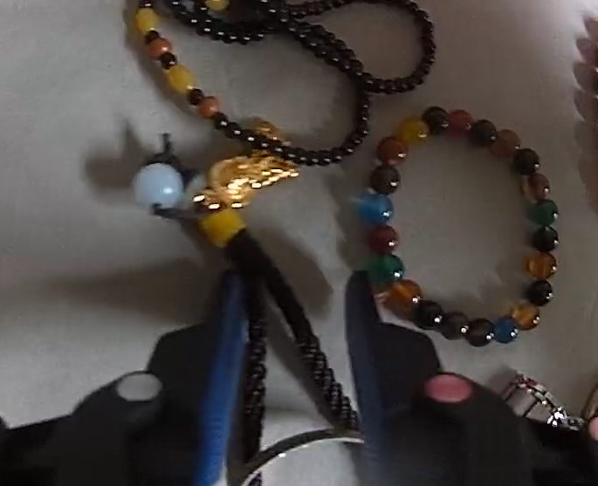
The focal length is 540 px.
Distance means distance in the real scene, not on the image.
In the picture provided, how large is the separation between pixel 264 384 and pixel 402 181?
64 mm

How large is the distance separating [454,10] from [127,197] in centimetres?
11.3

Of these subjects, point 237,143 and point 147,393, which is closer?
point 147,393

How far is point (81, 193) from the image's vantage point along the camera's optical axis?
120 mm

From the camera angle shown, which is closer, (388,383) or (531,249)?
(388,383)

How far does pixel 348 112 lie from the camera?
0.456 feet

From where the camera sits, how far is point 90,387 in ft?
0.380

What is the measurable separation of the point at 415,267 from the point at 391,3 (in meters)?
0.078

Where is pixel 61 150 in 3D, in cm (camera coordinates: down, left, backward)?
(-2.1, 5.7, -11.9)

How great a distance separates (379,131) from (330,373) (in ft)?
0.212

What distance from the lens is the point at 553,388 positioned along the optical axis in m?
0.147

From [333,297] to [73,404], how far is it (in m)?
0.068

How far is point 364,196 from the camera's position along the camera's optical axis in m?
0.137

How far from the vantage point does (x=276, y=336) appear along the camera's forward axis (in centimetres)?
12.8

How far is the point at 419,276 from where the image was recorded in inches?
5.47

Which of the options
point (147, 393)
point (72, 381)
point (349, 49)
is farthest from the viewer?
point (349, 49)

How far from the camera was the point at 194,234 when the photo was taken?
12.6cm

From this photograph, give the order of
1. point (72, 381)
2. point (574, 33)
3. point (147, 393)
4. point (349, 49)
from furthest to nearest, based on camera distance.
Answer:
point (574, 33)
point (349, 49)
point (72, 381)
point (147, 393)

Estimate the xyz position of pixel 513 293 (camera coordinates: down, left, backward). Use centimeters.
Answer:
(1.6, -6.1, -14.6)

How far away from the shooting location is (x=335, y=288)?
0.133 m

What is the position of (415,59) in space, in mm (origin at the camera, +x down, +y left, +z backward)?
(-52, -34, -146)

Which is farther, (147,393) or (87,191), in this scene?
(87,191)

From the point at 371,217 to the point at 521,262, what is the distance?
0.050 meters
